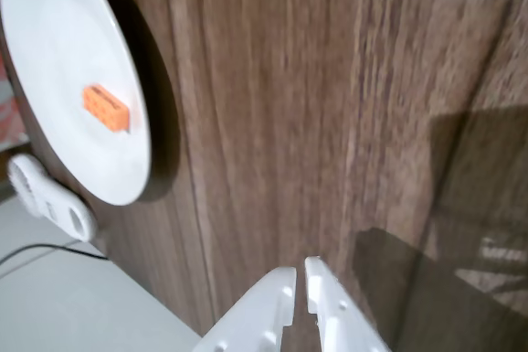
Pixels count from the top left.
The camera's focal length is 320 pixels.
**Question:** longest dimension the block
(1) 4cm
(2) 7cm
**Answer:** 1

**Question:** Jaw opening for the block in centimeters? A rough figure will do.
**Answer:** 2cm

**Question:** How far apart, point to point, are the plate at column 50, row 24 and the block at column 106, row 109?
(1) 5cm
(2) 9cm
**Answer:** 2

